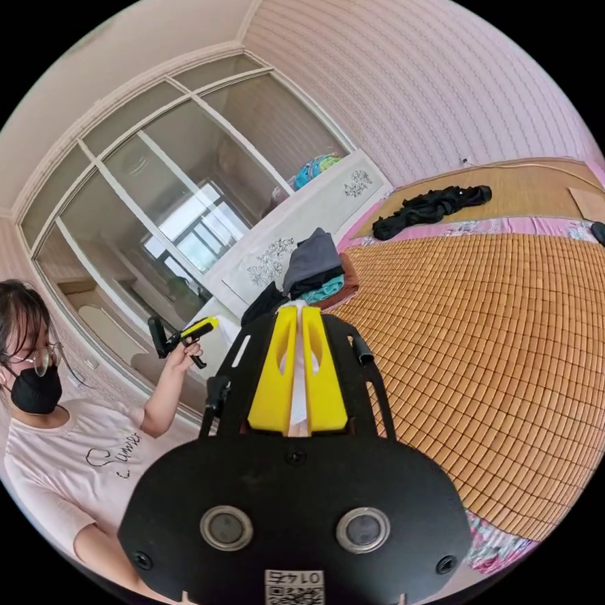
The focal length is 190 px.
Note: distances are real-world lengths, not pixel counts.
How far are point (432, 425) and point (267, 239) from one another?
1.132 m

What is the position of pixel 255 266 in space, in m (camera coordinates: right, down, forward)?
(-0.274, -0.212, 1.081)

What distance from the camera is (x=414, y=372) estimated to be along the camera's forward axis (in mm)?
379

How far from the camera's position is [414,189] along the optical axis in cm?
117.5

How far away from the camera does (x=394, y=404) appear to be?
0.356m

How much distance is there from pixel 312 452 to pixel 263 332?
0.202 ft

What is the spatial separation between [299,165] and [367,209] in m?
0.744

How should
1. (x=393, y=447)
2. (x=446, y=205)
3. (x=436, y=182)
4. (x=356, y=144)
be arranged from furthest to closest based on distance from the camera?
(x=356, y=144), (x=436, y=182), (x=446, y=205), (x=393, y=447)

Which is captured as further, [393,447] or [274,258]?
[274,258]

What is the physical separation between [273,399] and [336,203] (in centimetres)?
143.6

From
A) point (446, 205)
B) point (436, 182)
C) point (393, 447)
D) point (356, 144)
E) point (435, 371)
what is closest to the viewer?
point (393, 447)

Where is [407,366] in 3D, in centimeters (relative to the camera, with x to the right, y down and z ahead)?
(25.4, 15.1, 40.2)

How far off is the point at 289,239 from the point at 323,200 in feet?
1.317

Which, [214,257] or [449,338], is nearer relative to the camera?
[449,338]

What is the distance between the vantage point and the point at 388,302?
1.983ft

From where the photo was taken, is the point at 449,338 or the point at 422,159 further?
the point at 422,159

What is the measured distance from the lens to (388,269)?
737mm

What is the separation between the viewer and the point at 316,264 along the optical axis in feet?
2.375

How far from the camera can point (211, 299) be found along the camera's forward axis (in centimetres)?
105.2

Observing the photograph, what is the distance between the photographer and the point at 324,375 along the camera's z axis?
0.073 m

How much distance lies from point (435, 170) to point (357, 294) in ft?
4.379

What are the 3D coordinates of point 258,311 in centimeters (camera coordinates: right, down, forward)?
(-19.7, 3.9, 83.4)

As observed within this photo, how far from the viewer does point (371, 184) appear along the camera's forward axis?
137.6 cm
